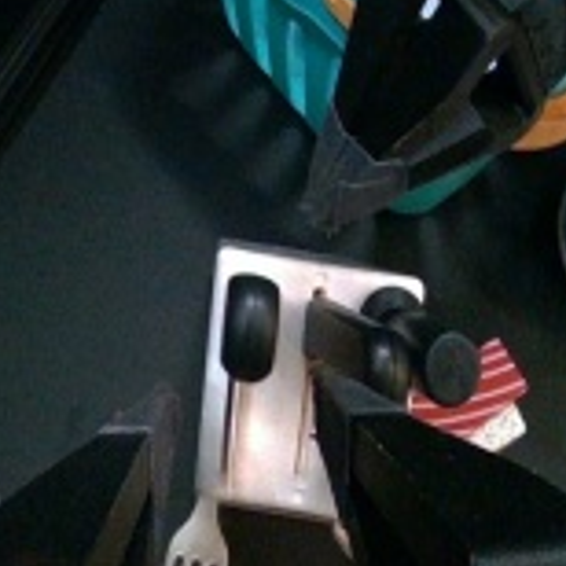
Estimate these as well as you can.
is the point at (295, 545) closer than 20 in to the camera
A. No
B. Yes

B

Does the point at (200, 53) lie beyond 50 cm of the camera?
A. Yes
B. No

B

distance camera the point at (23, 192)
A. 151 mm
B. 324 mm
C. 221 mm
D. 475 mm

B

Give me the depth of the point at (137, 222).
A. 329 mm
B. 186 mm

A

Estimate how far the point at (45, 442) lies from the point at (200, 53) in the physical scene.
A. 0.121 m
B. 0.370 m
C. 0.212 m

C

